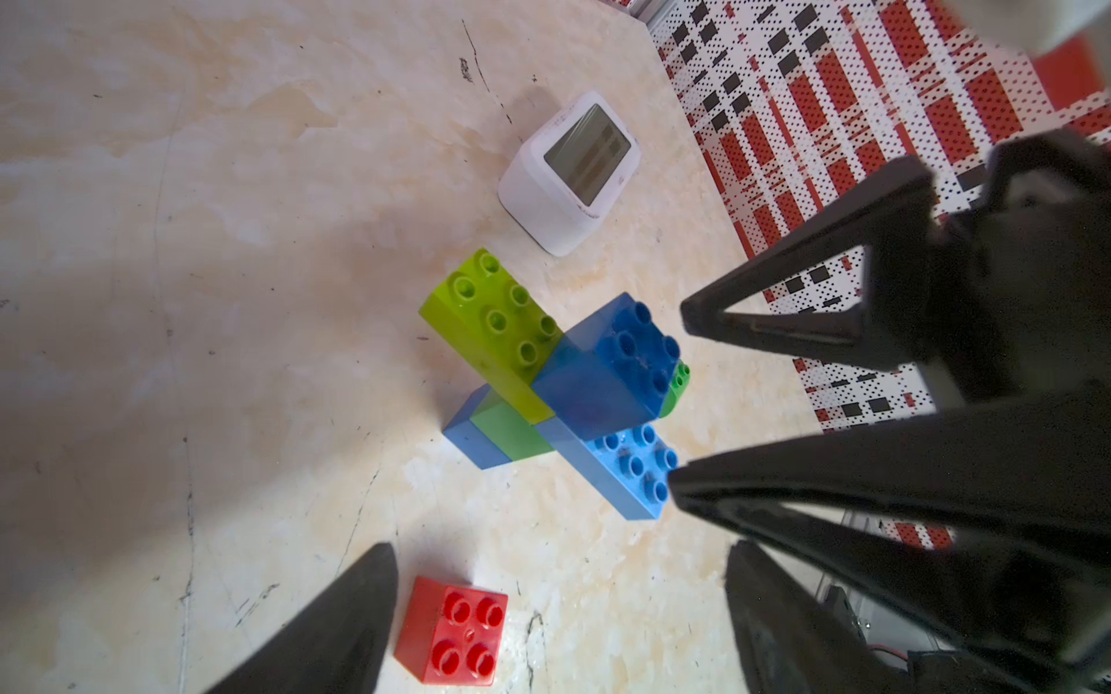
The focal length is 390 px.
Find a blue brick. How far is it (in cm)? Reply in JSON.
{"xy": [603, 379], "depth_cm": 12.6}
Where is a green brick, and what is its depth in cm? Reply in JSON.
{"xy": [480, 309], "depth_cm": 14.5}
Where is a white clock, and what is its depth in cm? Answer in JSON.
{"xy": [573, 167], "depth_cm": 28.9}
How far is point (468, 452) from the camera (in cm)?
21.9
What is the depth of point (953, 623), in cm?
8.2
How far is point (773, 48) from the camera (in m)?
0.519
